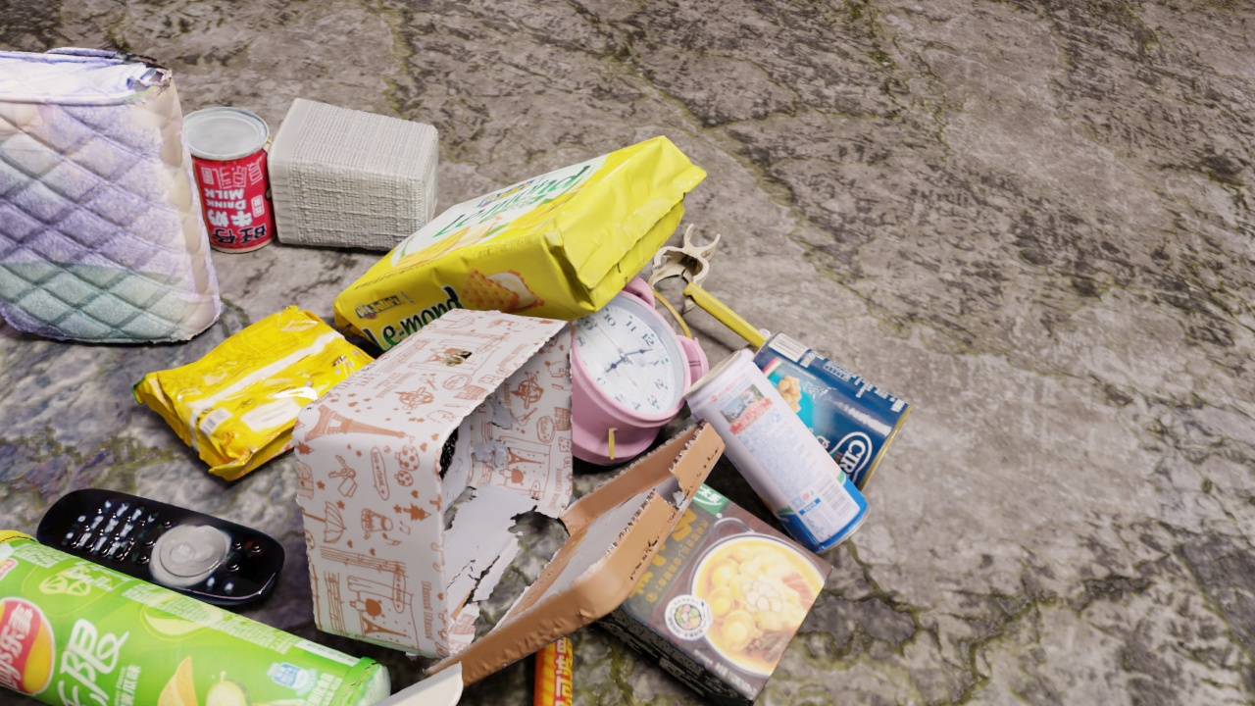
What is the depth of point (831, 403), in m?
0.602
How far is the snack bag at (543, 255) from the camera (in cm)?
62.2
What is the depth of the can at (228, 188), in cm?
69.0
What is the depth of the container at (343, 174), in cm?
71.9
